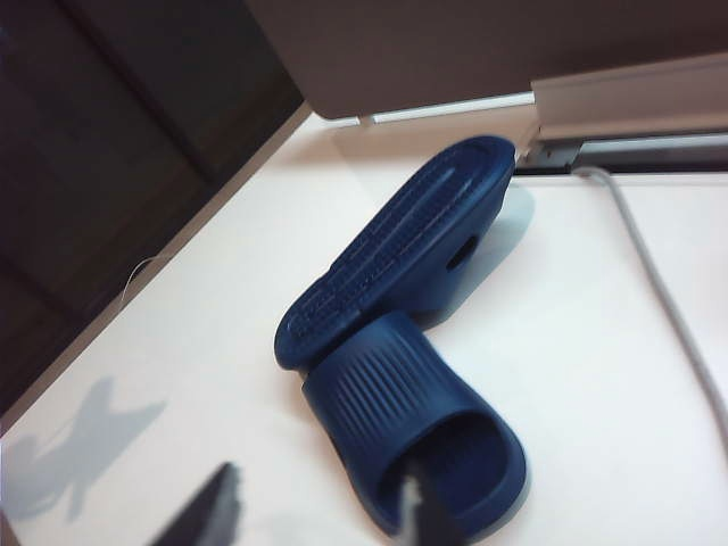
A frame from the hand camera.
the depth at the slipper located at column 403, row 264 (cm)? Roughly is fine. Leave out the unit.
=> 42
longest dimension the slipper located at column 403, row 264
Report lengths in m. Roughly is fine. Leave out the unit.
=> 0.26
